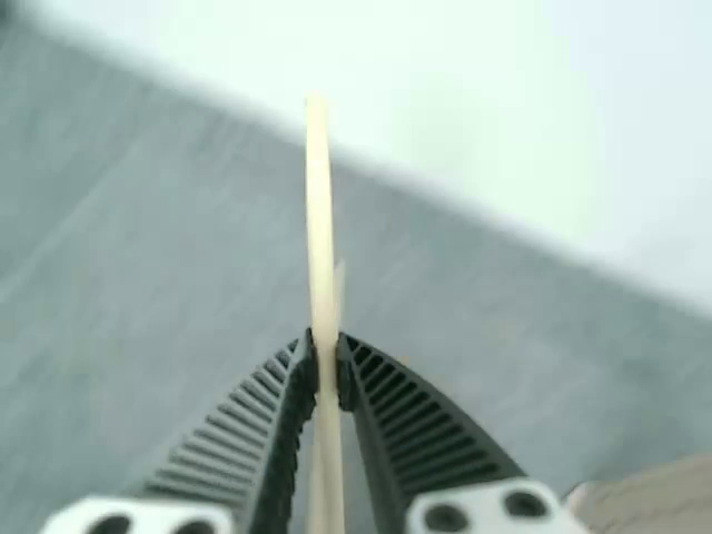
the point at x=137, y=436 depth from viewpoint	10.5 inches.
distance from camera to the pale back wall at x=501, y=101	14.1 inches.
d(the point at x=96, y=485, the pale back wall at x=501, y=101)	13.4 inches.
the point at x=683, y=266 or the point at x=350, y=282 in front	The point at x=350, y=282.
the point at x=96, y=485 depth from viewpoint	9.8 inches.
